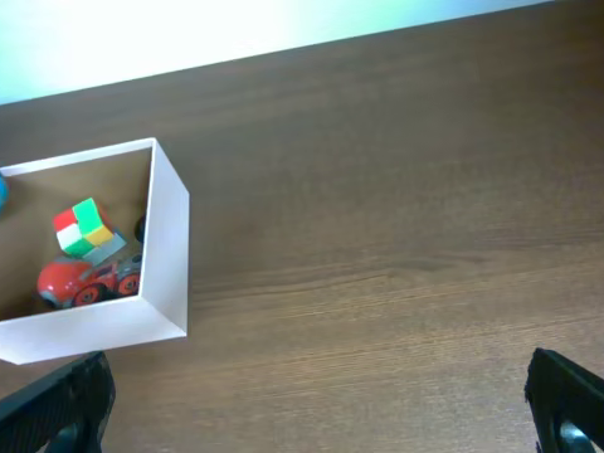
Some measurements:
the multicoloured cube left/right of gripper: Left
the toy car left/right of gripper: Left
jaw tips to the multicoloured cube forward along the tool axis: 329 millimeters
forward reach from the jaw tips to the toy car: 278 millimeters
